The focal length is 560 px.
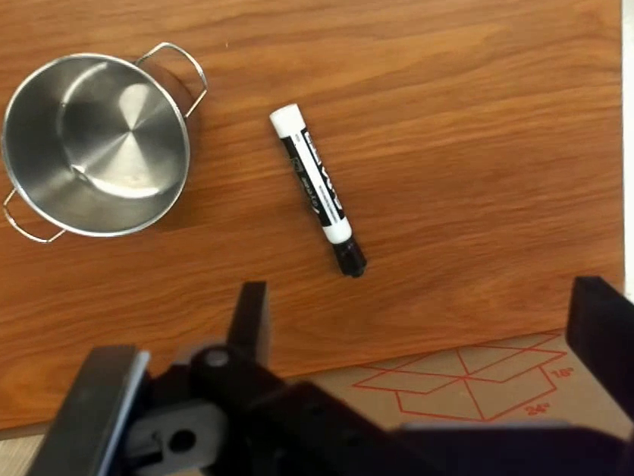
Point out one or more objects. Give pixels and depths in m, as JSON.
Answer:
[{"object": "pot", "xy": [97, 143], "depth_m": 0.355}, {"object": "marker", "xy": [318, 184], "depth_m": 0.350}, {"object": "table", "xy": [484, 151], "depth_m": 0.365}]

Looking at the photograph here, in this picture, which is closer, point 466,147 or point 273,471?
point 273,471

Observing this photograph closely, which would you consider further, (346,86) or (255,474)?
(346,86)

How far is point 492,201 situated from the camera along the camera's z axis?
0.376 m

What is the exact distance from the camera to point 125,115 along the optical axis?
350 millimetres

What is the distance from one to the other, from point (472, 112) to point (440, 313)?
143 mm

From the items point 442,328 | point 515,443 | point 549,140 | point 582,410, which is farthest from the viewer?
point 442,328

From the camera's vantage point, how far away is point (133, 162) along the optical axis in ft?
1.178

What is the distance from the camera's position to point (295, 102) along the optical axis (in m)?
0.353

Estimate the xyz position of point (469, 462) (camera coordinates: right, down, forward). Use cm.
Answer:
(2.3, 3.4, 8.3)

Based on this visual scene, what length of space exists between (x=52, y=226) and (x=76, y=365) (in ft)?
0.348

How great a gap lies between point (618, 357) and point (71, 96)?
1.071 feet

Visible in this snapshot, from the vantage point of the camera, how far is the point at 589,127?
36.2 cm

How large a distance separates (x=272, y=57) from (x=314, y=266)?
0.141 meters

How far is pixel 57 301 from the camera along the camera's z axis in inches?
15.42

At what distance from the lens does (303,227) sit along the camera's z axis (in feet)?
1.242

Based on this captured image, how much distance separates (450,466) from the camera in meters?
0.078

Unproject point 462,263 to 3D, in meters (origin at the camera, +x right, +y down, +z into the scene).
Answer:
(0.102, 0.018, 0.390)
